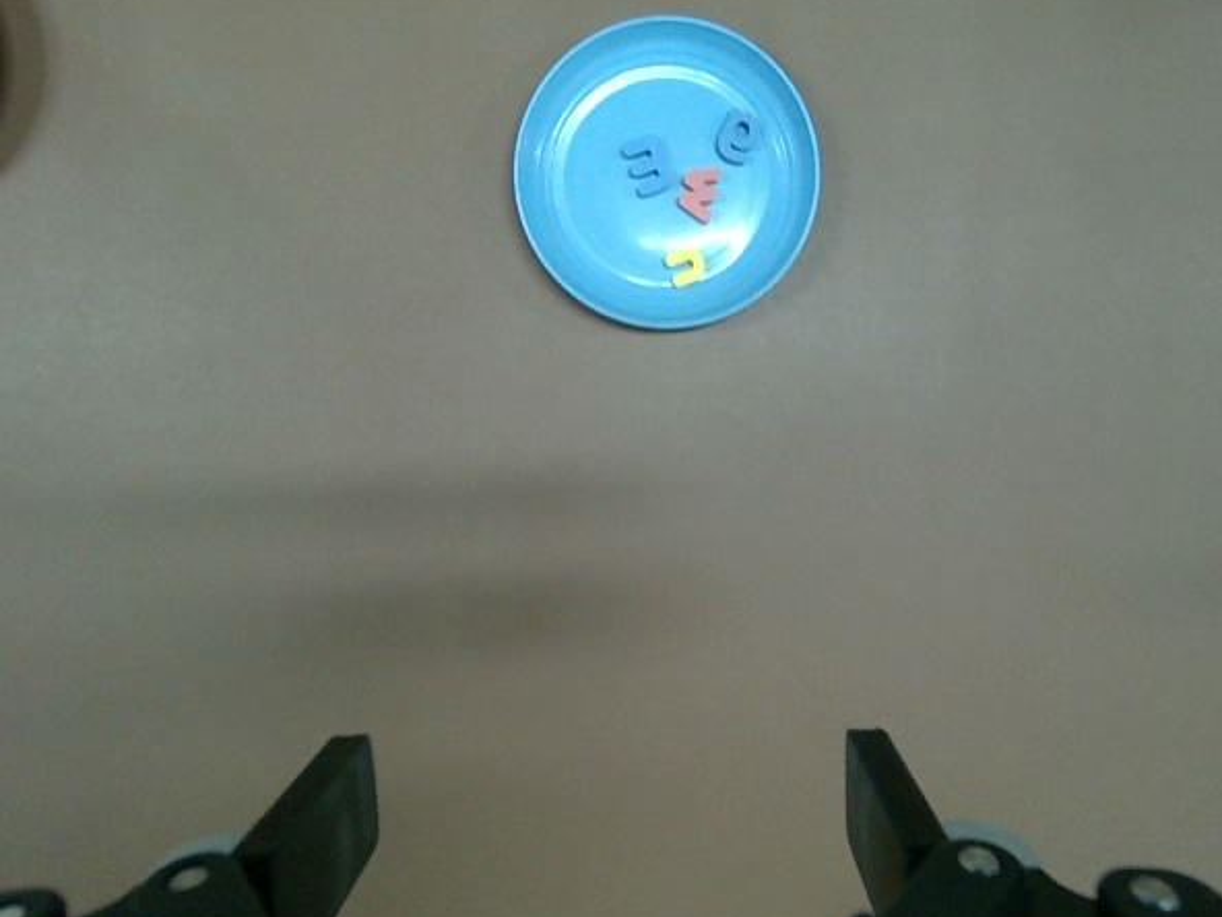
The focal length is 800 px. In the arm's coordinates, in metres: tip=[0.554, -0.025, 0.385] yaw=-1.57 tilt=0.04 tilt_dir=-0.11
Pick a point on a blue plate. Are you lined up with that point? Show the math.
Blue plate: pixel (667, 157)
Going straight down, the gripper lands at: (641, 494)
Error right in the picture ≈ 0.021 m
Error up in the picture ≈ 0.226 m
Picture right, in the arm's axes = (cos(yaw), sin(yaw)) = (cos(-1.57), sin(-1.57)) = (0.001, -1.000)
Picture up, in the arm's axes = (-sin(yaw), cos(yaw)) = (1.000, 0.001)
Move = error right × picture right + error up × picture up = 0.021 × (0.001, -1.000) + 0.226 × (1.000, 0.001) = (0.226, -0.021) m
Target = tip + move = (0.554, -0.025) + (0.226, -0.021) = (0.780, -0.046) m
Length of the move = √(0.226² + (-0.021)²) = 0.227 m
Lined up (within 0.02 m)? 0.227 ≥ 0.02, so no
